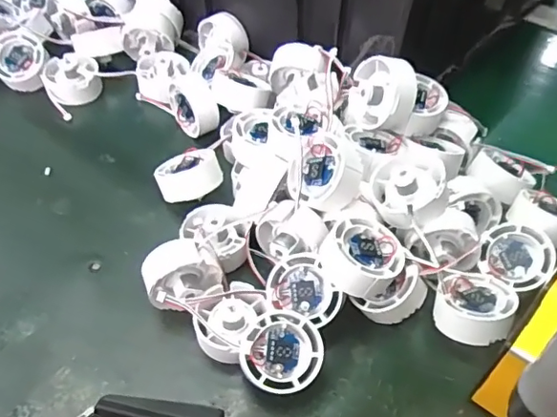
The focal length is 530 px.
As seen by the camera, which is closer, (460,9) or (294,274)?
(294,274)

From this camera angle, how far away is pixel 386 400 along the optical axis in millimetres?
343

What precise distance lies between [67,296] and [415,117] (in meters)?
0.313

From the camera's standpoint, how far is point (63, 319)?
0.392 metres

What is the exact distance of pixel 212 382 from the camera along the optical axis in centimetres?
36.2

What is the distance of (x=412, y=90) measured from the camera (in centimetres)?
42.6

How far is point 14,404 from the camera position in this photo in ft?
1.117

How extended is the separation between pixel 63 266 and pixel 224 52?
0.270 metres

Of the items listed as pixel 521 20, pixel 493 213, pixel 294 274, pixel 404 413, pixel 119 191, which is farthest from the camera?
pixel 521 20

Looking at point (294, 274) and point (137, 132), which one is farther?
point (137, 132)

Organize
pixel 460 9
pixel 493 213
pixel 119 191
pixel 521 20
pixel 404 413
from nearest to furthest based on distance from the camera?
pixel 404 413 < pixel 493 213 < pixel 119 191 < pixel 460 9 < pixel 521 20

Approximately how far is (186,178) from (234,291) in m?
0.124

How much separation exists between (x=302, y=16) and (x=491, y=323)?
328 millimetres

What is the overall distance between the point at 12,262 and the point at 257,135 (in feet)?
0.738

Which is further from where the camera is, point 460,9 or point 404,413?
point 460,9

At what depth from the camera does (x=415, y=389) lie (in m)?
0.350

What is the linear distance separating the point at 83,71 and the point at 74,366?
0.329 m

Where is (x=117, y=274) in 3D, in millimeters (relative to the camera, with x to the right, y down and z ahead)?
(-130, 56, 425)

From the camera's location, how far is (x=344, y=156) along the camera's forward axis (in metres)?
0.382

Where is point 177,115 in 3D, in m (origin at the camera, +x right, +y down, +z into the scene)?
(-0.100, -0.086, 0.539)

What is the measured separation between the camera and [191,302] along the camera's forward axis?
1.221 feet

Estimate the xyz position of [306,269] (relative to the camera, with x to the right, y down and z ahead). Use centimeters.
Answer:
(2.0, 4.6, 37.6)

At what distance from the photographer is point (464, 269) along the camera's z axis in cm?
40.1
